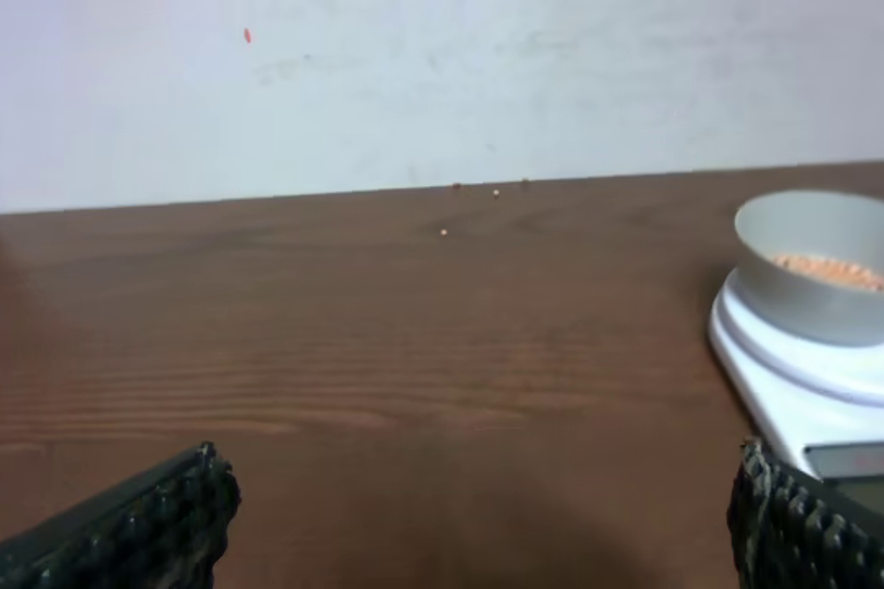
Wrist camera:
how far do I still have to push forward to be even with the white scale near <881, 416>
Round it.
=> About 15 centimeters, forward only.
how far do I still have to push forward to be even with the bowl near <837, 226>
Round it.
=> About 26 centimeters, forward only.
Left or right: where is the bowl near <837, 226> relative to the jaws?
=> Right for the bowl near <837, 226>.
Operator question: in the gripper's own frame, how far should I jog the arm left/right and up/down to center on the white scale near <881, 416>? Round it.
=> It's 20 centimeters to the right and 10 centimeters down in the gripper's frame.
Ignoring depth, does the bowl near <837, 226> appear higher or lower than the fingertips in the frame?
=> In the frame, the bowl near <837, 226> appears higher than the fingertips.
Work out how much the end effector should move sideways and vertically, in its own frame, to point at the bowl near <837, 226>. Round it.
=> To line the gripper up with the bowl near <837, 226> in its own frame, it should move 23 centimeters to the right and 4 centimeters down.
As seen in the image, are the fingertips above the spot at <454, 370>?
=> No.
